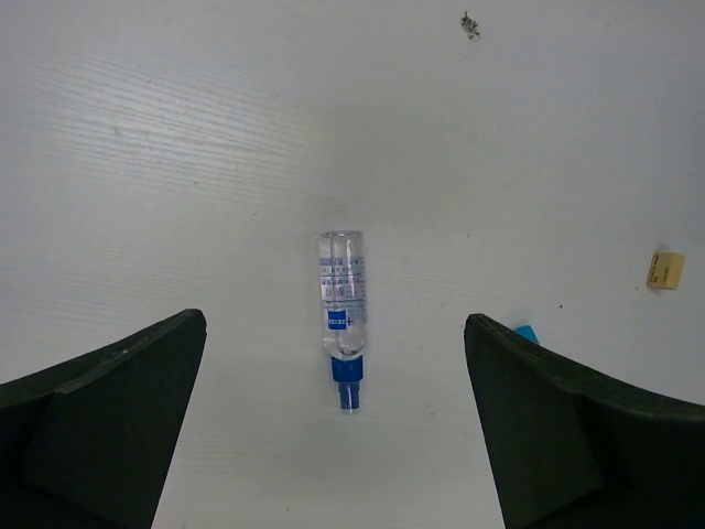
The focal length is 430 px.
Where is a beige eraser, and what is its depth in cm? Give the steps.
Position in the image: (666, 265)
Opposite edges: (662, 288), (669, 252)
Size in pixels = √((669 - 662)² + (288 - 252)²) = 37 px
True size ≈ 3.3 cm
Depth = focal length · true size / size in pixels = 430 · 3.3 / 37 = 38.4 cm
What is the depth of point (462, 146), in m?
0.34
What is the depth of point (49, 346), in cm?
27.3
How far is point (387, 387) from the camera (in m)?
0.33
